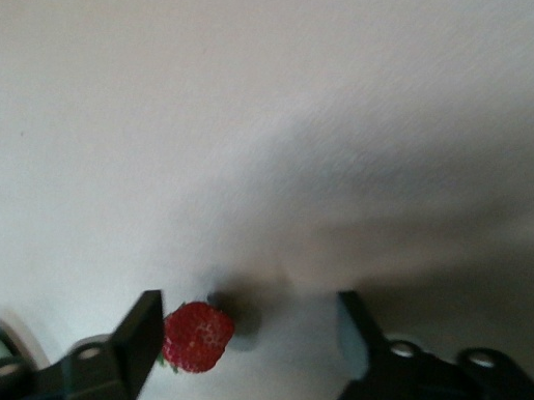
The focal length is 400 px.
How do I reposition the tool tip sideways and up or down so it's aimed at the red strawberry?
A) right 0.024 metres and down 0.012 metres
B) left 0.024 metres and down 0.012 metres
B) left 0.024 metres and down 0.012 metres
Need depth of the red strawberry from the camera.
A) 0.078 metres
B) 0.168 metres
B) 0.168 metres
